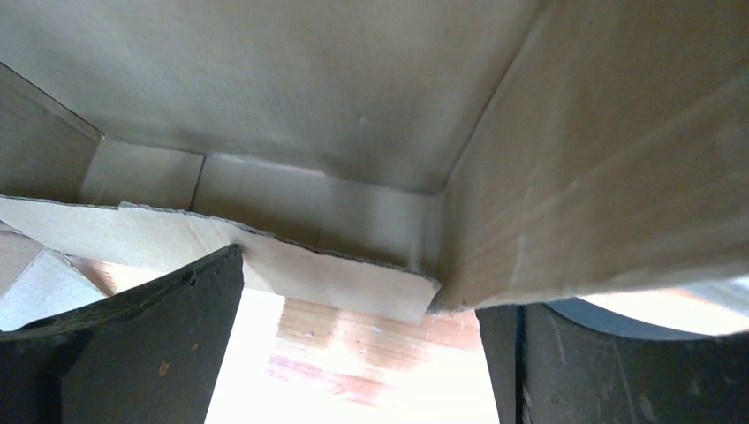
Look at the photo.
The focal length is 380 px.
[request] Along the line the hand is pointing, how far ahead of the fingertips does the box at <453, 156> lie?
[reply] Close to 2.2cm.
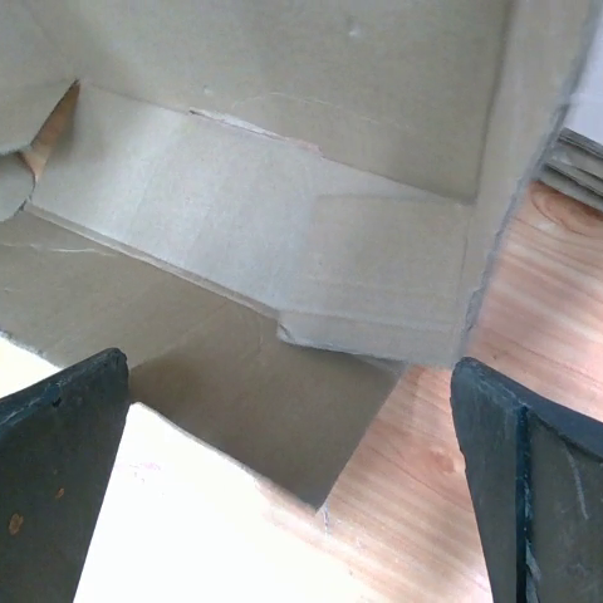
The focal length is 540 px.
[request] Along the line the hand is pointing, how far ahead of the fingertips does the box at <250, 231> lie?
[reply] Close to 6.7cm.
